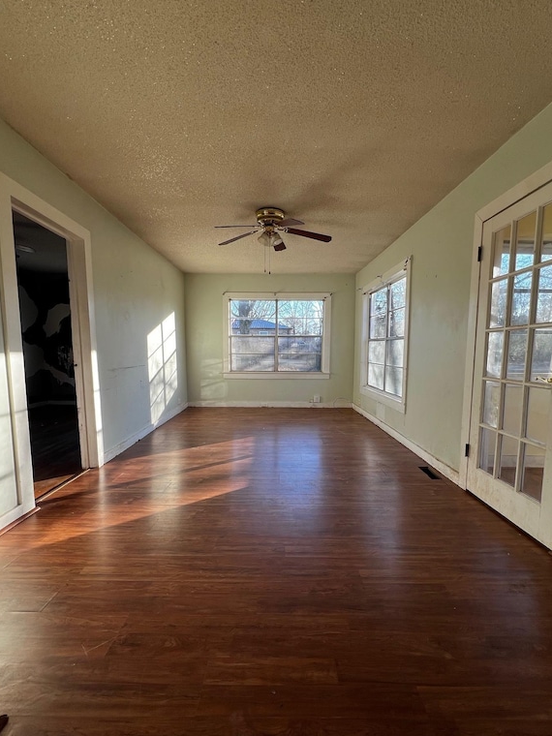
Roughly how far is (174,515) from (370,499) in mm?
1464

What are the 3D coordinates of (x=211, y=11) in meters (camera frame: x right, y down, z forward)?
(-0.27, -1.52, 1.44)

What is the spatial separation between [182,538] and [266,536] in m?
0.52

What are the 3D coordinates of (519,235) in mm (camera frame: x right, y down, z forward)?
(1628, -871, 2113)

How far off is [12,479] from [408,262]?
4244mm

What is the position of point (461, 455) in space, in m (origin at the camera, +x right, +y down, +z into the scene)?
(1.57, 0.75, 2.60)

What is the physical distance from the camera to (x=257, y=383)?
6283 mm

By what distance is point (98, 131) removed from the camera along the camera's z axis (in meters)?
2.19

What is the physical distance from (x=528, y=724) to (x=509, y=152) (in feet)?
9.69

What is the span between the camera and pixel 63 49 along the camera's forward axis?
5.30 feet

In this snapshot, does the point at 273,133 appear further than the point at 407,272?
No

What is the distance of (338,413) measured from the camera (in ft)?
19.1

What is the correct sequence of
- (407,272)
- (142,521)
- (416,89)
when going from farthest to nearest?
(407,272) → (142,521) → (416,89)

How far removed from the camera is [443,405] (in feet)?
9.73

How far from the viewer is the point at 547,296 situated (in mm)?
1887

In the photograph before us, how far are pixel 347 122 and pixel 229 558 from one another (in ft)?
8.94

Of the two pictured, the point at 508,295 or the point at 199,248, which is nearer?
the point at 508,295

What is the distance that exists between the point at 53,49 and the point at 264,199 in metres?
1.81

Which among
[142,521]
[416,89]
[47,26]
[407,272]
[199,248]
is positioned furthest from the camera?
[199,248]

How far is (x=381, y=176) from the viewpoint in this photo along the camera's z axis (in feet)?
8.87

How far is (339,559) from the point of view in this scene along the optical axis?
5.52 ft

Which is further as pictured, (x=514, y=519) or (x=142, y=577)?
(x=514, y=519)

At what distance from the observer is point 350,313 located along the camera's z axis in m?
6.15
